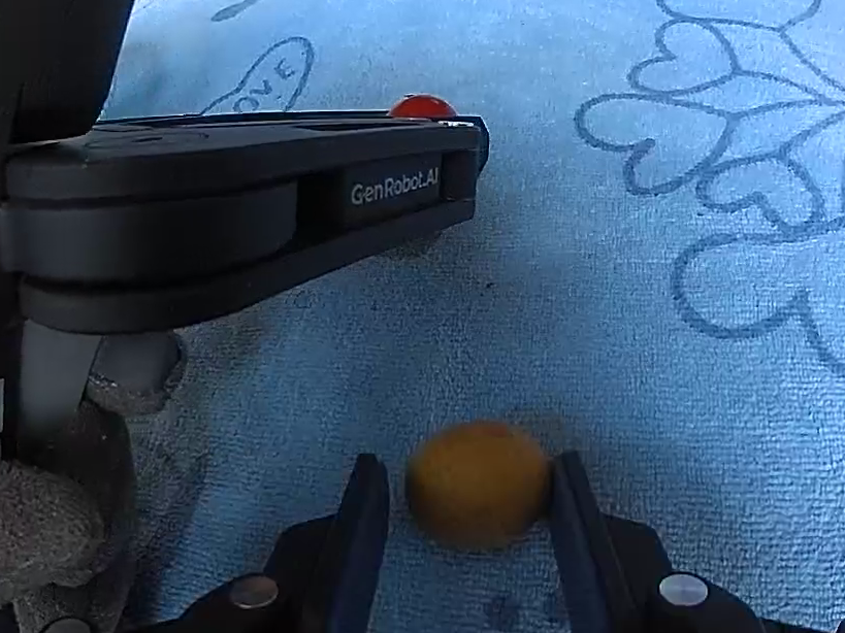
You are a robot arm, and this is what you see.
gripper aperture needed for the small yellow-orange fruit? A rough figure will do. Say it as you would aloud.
three centimetres
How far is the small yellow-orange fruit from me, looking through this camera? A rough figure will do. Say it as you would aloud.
eleven centimetres
